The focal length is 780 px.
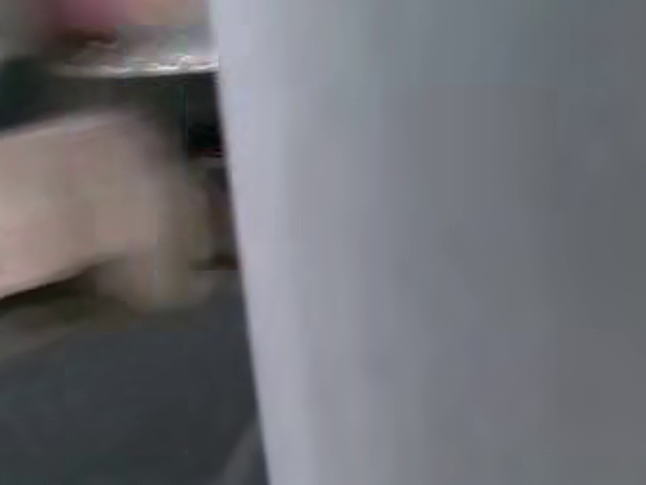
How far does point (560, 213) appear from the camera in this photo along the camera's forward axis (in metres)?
0.04

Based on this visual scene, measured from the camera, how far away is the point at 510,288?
0.05 meters

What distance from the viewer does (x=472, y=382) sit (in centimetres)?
5.0

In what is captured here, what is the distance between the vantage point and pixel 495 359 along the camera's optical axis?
0.05 m

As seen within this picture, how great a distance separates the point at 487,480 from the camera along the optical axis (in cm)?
5.2

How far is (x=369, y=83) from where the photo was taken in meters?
0.05

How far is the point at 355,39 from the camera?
46 millimetres

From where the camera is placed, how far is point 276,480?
6.1 centimetres

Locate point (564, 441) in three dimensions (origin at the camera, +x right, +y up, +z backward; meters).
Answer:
(0.016, -0.013, -0.050)

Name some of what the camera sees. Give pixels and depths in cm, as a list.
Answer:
- leg [585, 321]: 4.6 cm

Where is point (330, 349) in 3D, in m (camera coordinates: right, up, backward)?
(0.001, -0.008, -0.055)
